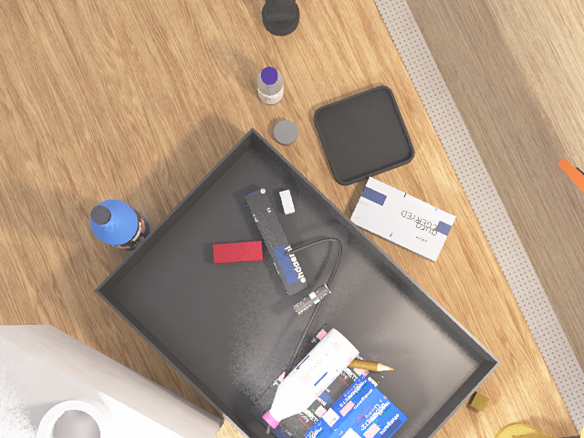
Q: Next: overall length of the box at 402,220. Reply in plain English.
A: End to end, the box at 402,220 spans about 0.6 ft.
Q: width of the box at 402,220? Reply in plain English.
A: The box at 402,220 has a width of 0.3 ft.
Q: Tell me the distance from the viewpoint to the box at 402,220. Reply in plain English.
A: Looking through the camera, the box at 402,220 is about 6.3 ft away.
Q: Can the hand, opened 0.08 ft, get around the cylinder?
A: No.
